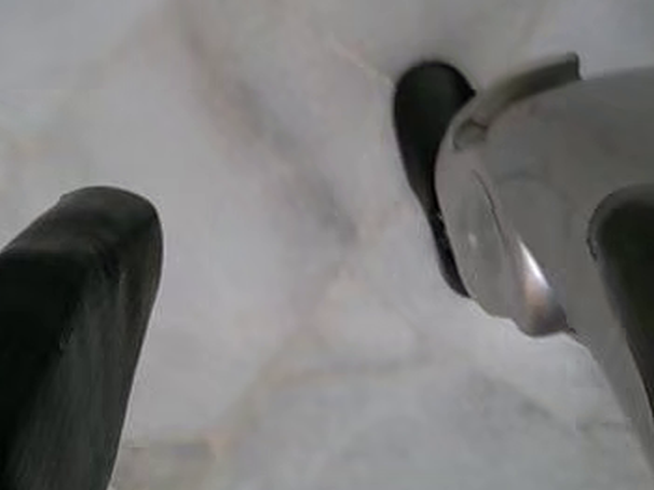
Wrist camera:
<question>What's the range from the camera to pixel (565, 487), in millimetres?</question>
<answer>666 mm</answer>
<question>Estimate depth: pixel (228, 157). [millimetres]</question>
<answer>617 mm</answer>
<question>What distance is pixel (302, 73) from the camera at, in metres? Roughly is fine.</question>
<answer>0.59 m</answer>
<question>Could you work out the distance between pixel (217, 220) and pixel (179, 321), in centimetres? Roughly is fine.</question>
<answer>9 cm</answer>
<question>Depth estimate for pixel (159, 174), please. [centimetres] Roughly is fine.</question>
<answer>62 cm</answer>
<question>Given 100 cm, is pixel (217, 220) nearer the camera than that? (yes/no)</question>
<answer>yes</answer>
